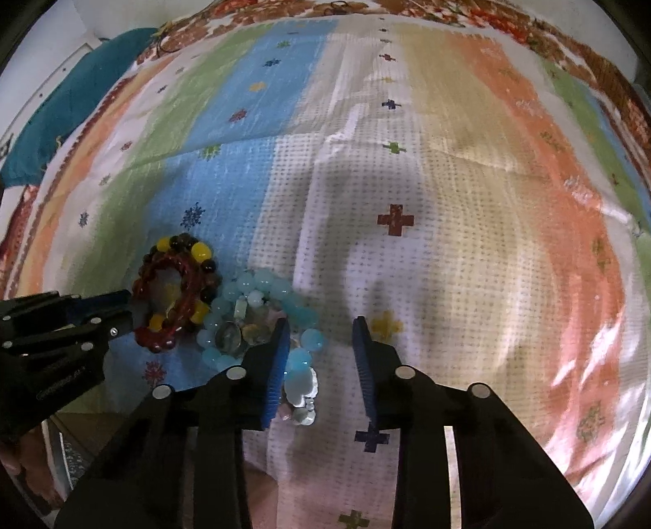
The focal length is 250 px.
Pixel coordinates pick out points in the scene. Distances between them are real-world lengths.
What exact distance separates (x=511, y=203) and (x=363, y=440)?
170mm

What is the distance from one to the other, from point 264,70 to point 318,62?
0.217ft

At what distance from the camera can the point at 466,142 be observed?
155mm

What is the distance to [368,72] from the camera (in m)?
0.203

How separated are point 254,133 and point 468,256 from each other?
0.606ft

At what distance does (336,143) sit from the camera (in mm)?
165

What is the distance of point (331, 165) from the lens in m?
0.158

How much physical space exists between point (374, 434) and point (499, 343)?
8.4cm

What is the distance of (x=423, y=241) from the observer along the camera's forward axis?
0.132m

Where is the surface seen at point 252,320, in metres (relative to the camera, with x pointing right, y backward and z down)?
(-0.040, -0.132, 0.031)

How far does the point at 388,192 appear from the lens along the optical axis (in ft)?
0.474

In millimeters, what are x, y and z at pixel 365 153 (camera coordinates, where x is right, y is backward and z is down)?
(27, -158, -75)

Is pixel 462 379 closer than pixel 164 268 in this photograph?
Yes

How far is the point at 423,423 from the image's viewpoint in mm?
55

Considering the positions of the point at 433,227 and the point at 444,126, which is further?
the point at 444,126

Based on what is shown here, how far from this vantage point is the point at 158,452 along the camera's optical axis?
0.041 metres

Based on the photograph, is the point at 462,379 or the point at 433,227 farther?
the point at 433,227

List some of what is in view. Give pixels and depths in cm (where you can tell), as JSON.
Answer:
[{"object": "striped cloth", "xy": [428, 253], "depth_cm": 13.0}, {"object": "teal cloth", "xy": [67, 105]}]
